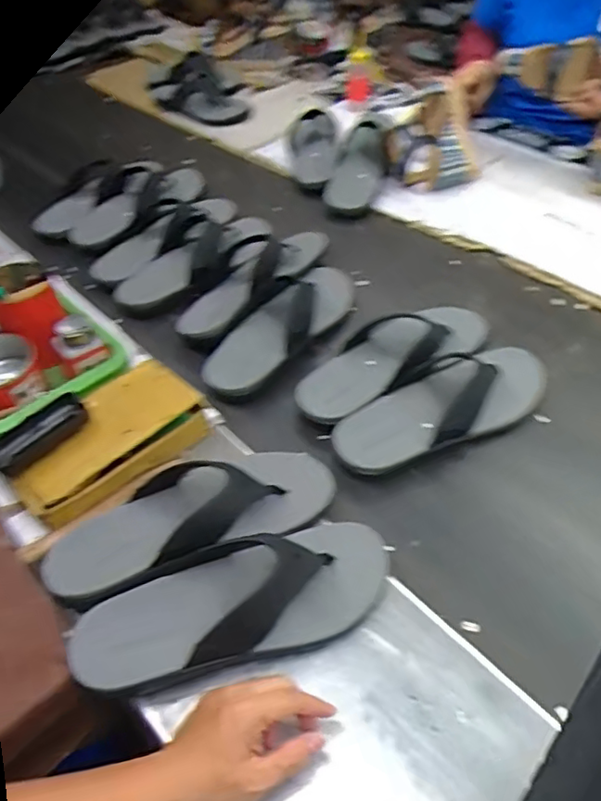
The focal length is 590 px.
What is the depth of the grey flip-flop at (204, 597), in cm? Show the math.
Edge pixels: (66, 652), (389, 563)
True size ≈ 29.3 cm
Size in pixels = √((389 − 66)² + (652 − 563)²) = 335 px
Distance from the camera = focal length × true size / size in pixels = 590 × 29.3 / 335 = 51.6 cm
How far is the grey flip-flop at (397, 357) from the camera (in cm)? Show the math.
Edge pixels: (296, 406), (476, 313)
True size ≈ 25.6 cm
Size in pixels = √((476 − 296)² + (406 − 313)²) = 203 px
Distance from the camera = focal length × true size / size in pixels = 590 × 25.6 / 203 = 74.4 cm
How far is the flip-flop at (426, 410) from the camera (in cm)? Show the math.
Edge pixels: (331, 445), (545, 368)
True size ≈ 26.6 cm
Size in pixels = √((545 − 331)² + (445 − 368)²) = 227 px
Distance from the camera = focal length × true size / size in pixels = 590 × 26.6 / 227 = 69.1 cm
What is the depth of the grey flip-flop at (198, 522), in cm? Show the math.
Edge pixels: (40, 576), (329, 470)
True size ≈ 30.3 cm
Size in pixels = √((329 − 40)² + (576 − 470)²) = 308 px
Distance from the camera = focal length × true size / size in pixels = 590 × 30.3 / 308 = 58.0 cm
